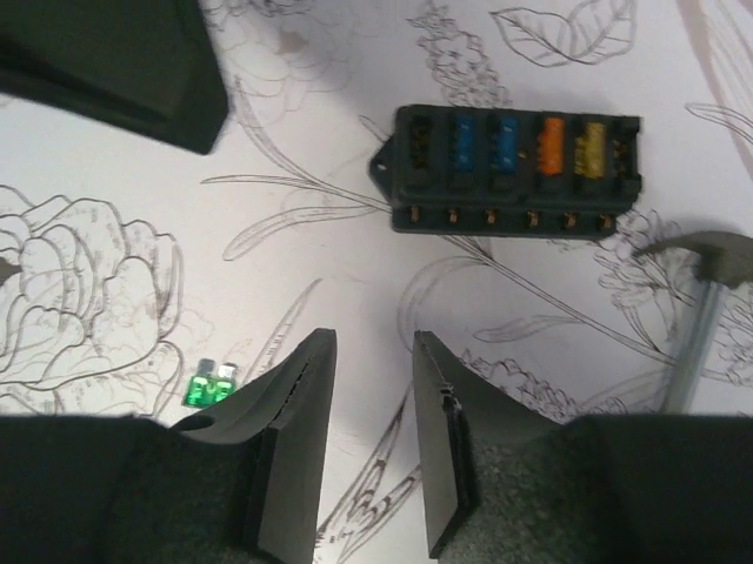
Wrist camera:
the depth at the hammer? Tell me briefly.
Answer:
The camera is 18.3 cm from the hammer.
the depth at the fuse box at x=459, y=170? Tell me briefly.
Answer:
The camera is 16.3 cm from the fuse box at x=459, y=170.
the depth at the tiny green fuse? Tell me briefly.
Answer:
The camera is 18.7 cm from the tiny green fuse.
